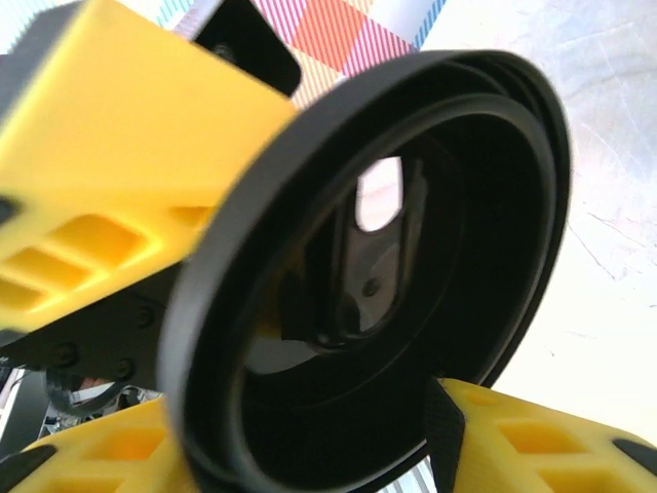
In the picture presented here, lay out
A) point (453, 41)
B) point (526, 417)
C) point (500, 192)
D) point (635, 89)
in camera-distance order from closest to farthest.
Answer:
point (526, 417), point (500, 192), point (635, 89), point (453, 41)

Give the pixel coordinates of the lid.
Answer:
[390, 258]

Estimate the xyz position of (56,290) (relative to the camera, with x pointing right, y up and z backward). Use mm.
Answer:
(-43, -7, -64)

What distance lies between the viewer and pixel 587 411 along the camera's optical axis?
0.260 meters

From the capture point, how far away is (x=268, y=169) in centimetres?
4.9

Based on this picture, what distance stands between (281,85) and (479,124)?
0.101 m

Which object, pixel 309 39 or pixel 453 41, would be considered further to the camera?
pixel 309 39

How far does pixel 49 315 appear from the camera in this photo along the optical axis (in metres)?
0.071

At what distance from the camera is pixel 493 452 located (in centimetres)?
5.9

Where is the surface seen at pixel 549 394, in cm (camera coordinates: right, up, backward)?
(16.1, -10.5, -28.5)

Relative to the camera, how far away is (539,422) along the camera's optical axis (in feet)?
0.226

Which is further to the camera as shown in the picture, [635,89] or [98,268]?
[635,89]

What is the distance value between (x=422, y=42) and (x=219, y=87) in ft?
2.222

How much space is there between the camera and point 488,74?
0.207 feet

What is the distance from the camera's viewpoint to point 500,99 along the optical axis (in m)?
0.065

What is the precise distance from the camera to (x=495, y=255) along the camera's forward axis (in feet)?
0.331

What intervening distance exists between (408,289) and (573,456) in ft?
0.192

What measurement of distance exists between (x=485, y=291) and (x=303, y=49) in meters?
0.578
